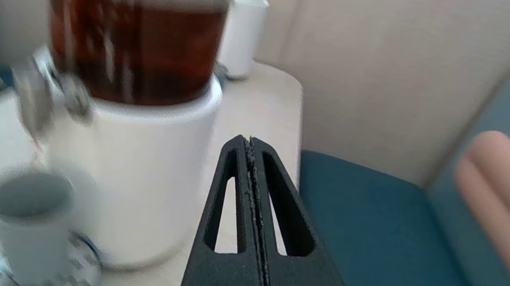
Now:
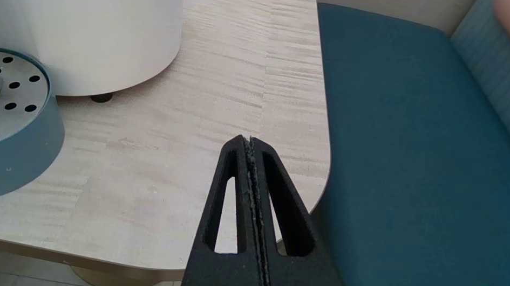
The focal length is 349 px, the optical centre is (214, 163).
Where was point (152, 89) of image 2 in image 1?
[166, 261]
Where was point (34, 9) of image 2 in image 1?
[102, 223]
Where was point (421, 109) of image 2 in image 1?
[392, 263]
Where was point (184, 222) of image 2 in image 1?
out of view
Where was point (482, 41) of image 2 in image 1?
[447, 204]
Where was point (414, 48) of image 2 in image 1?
[390, 203]
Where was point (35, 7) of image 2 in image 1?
[103, 223]
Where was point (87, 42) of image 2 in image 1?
[129, 239]
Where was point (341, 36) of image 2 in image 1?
[328, 187]
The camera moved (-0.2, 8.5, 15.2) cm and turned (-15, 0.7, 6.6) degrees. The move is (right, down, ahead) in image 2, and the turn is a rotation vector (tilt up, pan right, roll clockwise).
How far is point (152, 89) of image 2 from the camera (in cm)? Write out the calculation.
Same point in image 1: (166, 261)
Lens distortion: small
Corrected for the turn = (166, 261) rotated by (15, -0.7, -6.6) degrees = (170, 172)
Disparity in y = 172 - 89 = 83 px
Pixels from centre = 172 - 163 = 9 px
Depth = (focal length * move down - pixels from centre * move ahead) / disparity = (349 * 8.5 - 9 * 15.2) / 83 = (2966.5 - 136.8) / 83 = 2829.7 / 83 = 34.1 cm
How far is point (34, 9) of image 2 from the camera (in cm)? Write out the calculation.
Same point in image 1: (102, 223)
Lens distortion: small
Corrected for the turn = (102, 223) rotated by (15, -0.7, -6.6) degrees = (101, 144)
Disparity in y = 144 - 9 = 135 px
Pixels from centre = 144 - 163 = -19 px
Depth = (focal length * move down - pixels from centre * move ahead) / disparity = (349 * 8.5 - (-19) * 15.2) / 135 = (2966.5 - (-288.8)) / 135 = 3255.3 / 135 = 24.1 cm
